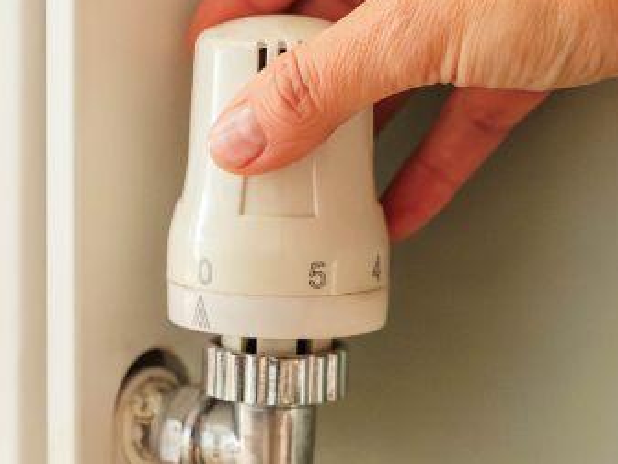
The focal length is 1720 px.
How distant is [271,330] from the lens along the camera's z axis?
52cm

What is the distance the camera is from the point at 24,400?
55 cm

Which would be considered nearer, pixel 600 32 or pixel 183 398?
pixel 600 32

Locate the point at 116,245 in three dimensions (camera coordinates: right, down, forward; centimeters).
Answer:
(-6, 0, 56)

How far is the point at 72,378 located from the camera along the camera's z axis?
21.5 inches

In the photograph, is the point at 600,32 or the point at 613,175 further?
the point at 613,175

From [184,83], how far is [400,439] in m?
0.15

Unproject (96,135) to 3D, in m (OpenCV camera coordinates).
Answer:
(-0.07, -0.03, 0.54)

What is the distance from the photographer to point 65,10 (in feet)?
1.73

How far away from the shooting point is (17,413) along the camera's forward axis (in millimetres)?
549

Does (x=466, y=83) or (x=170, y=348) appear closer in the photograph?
(x=466, y=83)

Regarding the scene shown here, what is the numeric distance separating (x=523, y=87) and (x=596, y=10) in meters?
0.04

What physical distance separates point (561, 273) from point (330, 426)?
108mm

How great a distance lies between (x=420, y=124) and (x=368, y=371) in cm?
9

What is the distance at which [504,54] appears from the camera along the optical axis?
1.61ft

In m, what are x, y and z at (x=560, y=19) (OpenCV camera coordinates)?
(0.07, -0.06, 0.48)

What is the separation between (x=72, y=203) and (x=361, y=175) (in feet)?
0.30

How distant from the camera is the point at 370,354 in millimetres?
619

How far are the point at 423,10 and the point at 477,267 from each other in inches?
5.1

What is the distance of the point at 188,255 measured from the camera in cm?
53

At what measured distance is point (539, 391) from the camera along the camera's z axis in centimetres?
59
